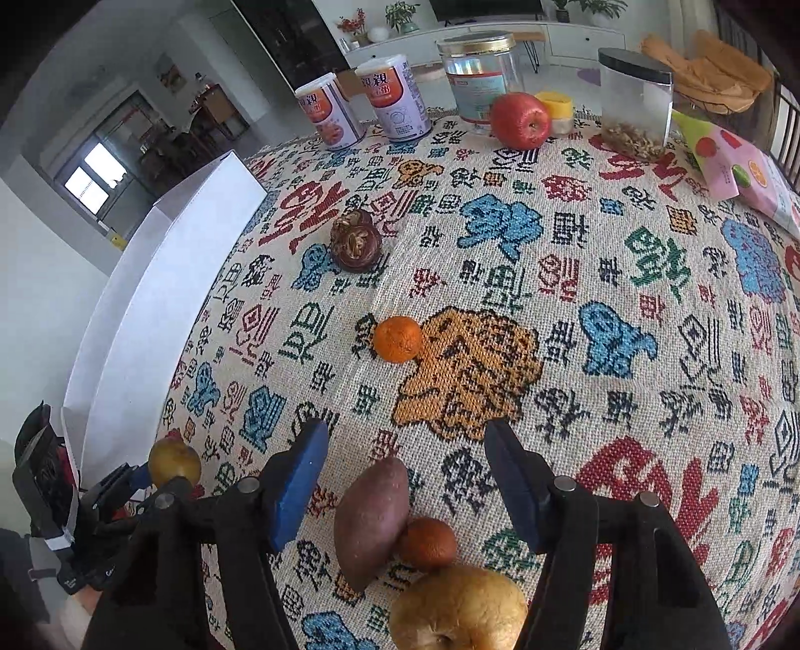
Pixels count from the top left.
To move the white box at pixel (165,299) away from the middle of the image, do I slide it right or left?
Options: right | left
left
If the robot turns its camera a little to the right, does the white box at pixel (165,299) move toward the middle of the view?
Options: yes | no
no
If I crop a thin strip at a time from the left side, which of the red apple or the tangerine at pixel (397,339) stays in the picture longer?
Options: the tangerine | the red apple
the red apple
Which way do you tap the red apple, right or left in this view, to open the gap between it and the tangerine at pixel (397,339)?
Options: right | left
right
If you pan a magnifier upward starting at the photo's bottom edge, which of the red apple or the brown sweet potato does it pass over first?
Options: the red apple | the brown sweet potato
the brown sweet potato
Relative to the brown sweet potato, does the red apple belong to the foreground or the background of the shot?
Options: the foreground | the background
the background
